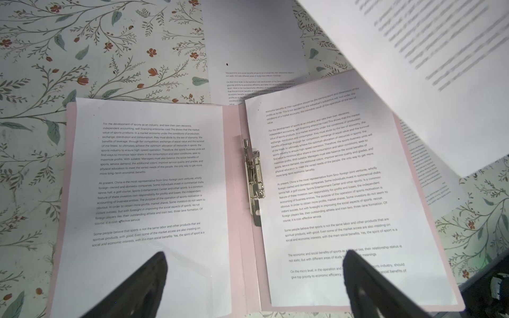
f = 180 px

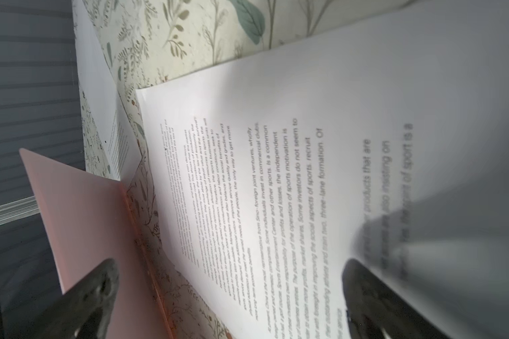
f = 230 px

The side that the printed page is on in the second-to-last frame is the right.
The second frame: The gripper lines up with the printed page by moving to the left.
